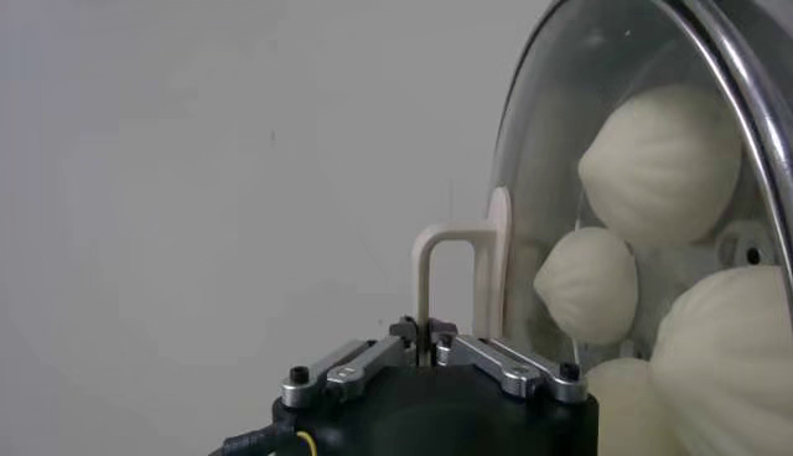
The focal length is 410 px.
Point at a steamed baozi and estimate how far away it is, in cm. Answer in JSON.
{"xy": [585, 280], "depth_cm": 25.1}
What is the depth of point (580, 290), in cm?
25.2
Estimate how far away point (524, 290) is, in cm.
32.3
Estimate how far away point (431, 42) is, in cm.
48.5
